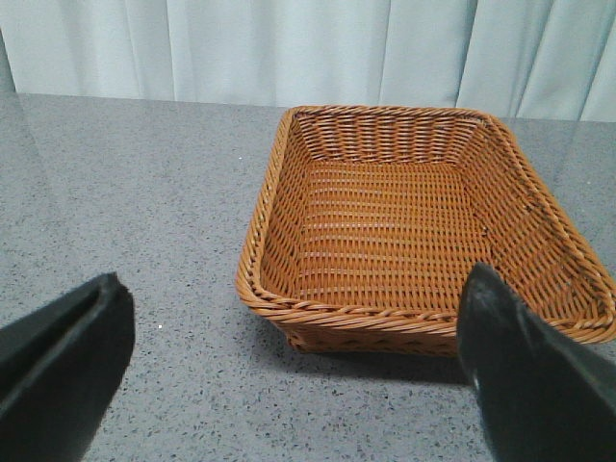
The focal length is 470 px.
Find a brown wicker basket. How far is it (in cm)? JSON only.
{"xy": [383, 201], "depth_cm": 48.9}
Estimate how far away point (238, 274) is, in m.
0.303
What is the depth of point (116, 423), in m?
0.287
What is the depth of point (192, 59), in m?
0.701
